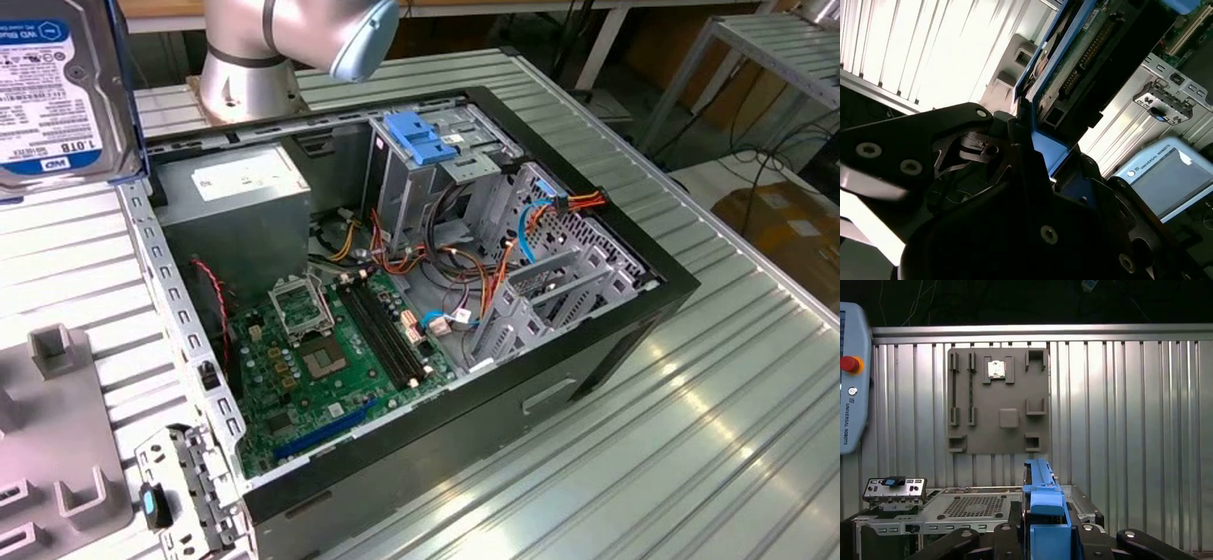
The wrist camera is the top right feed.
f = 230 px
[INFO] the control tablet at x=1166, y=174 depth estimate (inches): 22
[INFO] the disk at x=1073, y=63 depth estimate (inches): 5
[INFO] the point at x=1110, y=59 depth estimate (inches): 4
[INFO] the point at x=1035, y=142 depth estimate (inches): 5
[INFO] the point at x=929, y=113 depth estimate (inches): 4
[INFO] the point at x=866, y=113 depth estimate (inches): 55
